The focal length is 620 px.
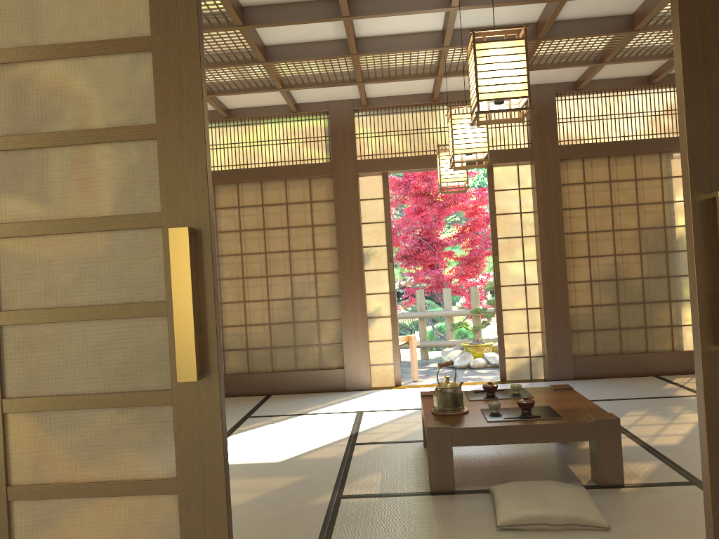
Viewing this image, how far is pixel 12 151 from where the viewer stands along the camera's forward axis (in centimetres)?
129

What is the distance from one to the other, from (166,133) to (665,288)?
20.1 feet

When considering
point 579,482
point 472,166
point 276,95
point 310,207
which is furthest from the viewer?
point 310,207

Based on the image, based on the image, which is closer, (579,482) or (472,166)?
(579,482)

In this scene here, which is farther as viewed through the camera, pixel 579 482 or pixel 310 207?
pixel 310 207

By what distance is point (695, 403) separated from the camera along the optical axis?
4.93 meters

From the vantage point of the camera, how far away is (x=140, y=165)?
4.17 ft

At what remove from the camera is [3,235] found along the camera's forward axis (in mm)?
1283

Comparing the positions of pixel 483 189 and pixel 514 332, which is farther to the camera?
pixel 483 189

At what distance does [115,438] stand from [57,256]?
1.28 ft

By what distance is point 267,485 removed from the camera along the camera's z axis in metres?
3.58

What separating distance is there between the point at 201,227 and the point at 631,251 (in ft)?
19.4

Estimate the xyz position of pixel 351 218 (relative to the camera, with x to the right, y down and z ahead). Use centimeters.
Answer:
(-8, -52, 639)

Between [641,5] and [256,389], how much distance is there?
4.87 m

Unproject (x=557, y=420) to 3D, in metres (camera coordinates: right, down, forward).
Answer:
(1.05, 0.80, 3.31)

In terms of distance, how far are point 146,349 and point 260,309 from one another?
17.4ft

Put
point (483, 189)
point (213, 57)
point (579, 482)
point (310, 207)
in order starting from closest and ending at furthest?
1. point (579, 482)
2. point (213, 57)
3. point (310, 207)
4. point (483, 189)

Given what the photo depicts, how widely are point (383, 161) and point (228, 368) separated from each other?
2.70 m

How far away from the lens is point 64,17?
128 centimetres

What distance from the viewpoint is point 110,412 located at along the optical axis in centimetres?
127

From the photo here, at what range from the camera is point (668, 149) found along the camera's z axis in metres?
6.20

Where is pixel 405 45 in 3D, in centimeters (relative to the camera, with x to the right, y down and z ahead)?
(36, -175, 485)

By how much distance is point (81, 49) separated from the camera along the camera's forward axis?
4.18 ft
